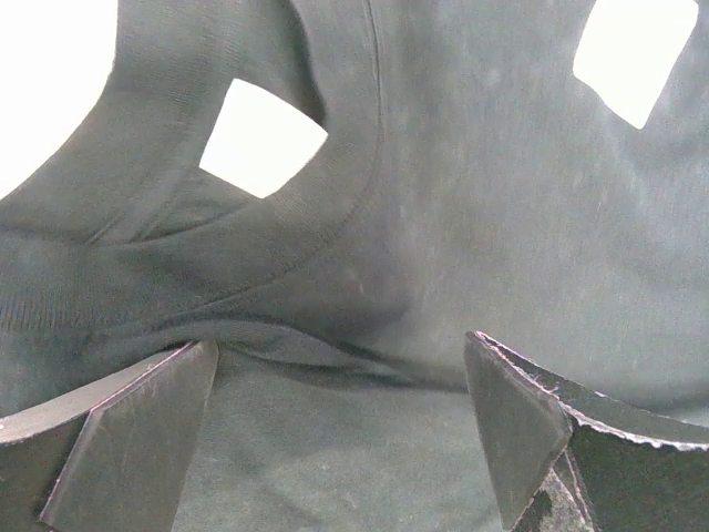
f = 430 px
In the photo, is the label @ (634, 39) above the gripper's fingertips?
Yes

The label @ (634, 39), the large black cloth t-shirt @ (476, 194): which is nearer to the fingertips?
The large black cloth t-shirt

